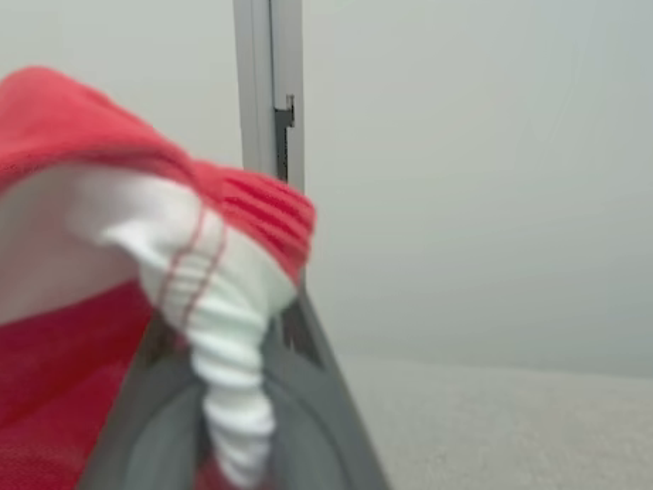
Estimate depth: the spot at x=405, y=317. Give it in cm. 77.6 centimetres.
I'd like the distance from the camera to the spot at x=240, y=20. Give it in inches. 26.9 inches.
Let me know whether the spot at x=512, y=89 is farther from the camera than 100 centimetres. No.
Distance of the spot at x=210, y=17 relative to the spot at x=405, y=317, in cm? 38.0 centimetres.
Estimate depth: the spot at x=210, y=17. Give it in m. 0.686 metres.
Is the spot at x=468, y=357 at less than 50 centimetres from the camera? No.
